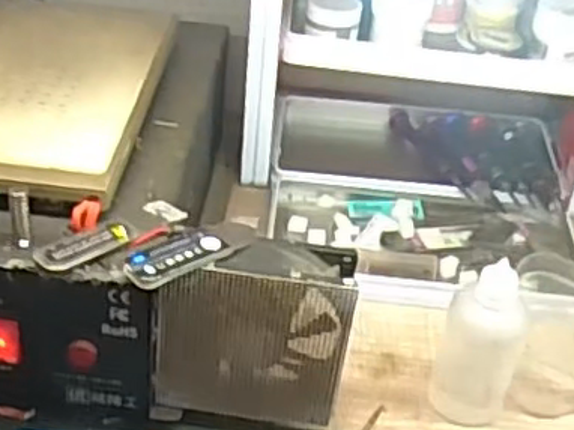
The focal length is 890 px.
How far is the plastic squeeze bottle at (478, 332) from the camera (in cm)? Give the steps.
Edges: (504, 258), (458, 424)
True size ~ 7.8 cm
Size in the image = sqrt((504 - 458)**2 + (424 - 258)**2) = 172 px
Distance from the camera = focal length * true size / size in the image = 890 * 7.8 / 172 = 40.4 cm
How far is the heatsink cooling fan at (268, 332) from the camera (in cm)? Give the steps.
Edges: (153, 332), (351, 332)
True size ~ 8.6 cm
Size in the image = 351 - 153 = 198 px
Distance from the camera = focal length * true size / size in the image = 890 * 8.6 / 198 = 38.7 cm
